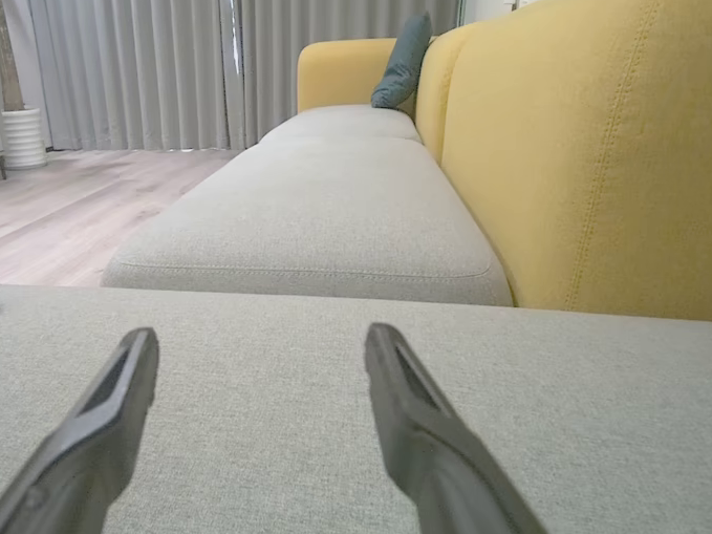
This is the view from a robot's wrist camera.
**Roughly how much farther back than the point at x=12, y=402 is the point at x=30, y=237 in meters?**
approximately 1.53 m

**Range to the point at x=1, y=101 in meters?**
approximately 3.11 m

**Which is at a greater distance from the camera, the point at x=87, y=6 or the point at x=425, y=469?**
the point at x=87, y=6

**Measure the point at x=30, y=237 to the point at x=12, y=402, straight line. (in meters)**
approximately 1.85 m

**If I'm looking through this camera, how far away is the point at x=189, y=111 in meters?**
approximately 3.78 m

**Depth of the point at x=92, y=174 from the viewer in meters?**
approximately 2.94 m

